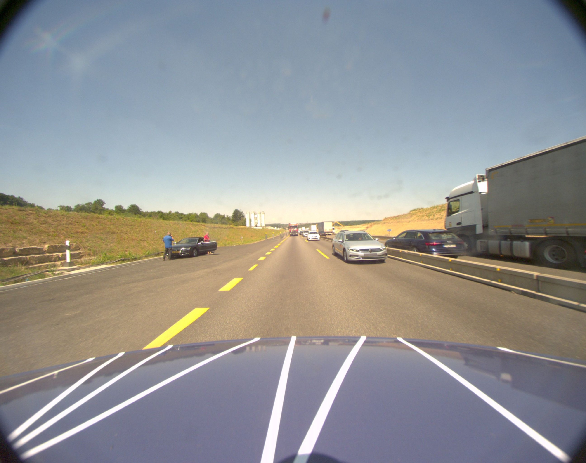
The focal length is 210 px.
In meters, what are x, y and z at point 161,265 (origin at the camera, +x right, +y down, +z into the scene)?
(-7.48, 1.80, 11.57)

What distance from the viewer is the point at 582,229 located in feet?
19.8

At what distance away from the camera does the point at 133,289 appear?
6.62 m

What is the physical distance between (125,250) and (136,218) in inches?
291

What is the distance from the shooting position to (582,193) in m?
5.99

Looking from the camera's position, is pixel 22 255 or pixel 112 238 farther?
pixel 112 238

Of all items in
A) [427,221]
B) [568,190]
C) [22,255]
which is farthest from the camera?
[427,221]

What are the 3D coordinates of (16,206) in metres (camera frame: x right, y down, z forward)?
(-16.08, -1.56, 11.92)

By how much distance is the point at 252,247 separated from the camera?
915 inches

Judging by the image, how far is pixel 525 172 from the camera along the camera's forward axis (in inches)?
293

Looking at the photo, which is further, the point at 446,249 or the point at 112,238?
the point at 112,238

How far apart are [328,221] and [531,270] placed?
52370 millimetres

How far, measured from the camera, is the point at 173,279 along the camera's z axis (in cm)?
789

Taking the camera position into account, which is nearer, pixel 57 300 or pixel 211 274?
pixel 57 300

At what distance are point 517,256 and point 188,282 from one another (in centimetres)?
1235

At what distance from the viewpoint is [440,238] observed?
791 cm

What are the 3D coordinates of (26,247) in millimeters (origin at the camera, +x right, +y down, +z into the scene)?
(-12641, 643, 9722)

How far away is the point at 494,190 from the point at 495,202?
500 mm

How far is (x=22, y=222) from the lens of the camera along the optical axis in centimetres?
1086

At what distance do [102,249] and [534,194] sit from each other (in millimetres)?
21279

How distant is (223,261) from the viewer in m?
12.5

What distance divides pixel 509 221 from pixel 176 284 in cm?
1273

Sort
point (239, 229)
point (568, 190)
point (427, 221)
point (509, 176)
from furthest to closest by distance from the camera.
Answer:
point (427, 221) → point (239, 229) → point (509, 176) → point (568, 190)
